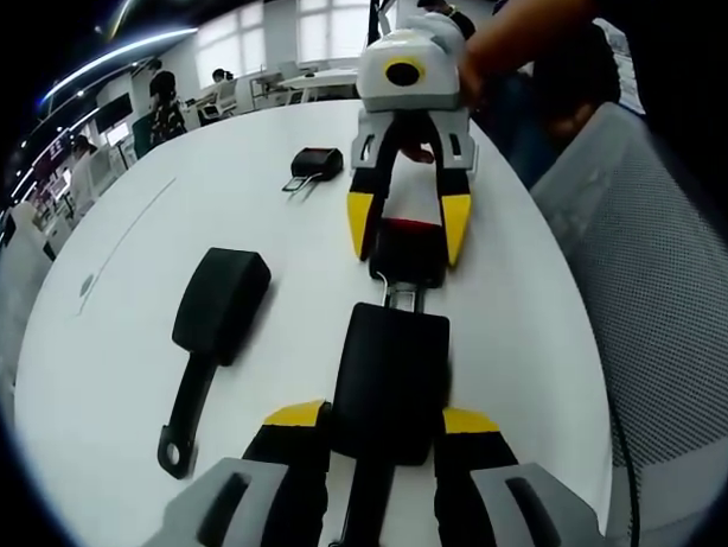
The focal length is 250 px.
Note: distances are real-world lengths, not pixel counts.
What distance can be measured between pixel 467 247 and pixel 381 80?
152 millimetres

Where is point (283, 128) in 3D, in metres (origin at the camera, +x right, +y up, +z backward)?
(-0.163, 0.291, -0.427)

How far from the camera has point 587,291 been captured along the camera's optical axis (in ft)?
0.554

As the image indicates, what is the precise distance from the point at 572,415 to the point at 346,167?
0.322 metres

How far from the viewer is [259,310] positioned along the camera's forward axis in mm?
160

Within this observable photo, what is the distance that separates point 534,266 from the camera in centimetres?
17.7

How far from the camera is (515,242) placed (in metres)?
0.195

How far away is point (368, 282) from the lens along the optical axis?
0.562ft

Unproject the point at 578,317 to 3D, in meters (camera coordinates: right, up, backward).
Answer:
(0.168, -0.032, -0.143)

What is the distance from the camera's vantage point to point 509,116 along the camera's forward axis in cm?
66.7

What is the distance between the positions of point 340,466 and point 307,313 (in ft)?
0.310

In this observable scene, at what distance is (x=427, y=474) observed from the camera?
0.304 feet

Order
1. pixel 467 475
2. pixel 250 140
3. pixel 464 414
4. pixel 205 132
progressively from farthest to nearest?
pixel 205 132 > pixel 250 140 > pixel 464 414 > pixel 467 475

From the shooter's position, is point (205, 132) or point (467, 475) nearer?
point (467, 475)

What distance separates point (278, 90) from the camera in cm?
310.5

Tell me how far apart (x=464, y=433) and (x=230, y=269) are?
154 millimetres

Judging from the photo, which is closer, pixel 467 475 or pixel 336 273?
pixel 467 475

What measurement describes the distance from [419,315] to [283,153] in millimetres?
324

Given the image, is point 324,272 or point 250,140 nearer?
point 324,272

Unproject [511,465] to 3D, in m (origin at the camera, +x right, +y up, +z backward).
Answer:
(0.045, -0.060, -0.051)

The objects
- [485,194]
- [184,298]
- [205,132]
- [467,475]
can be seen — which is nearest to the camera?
[467,475]

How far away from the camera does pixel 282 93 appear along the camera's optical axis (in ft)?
10.336

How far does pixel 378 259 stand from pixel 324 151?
6.70 inches
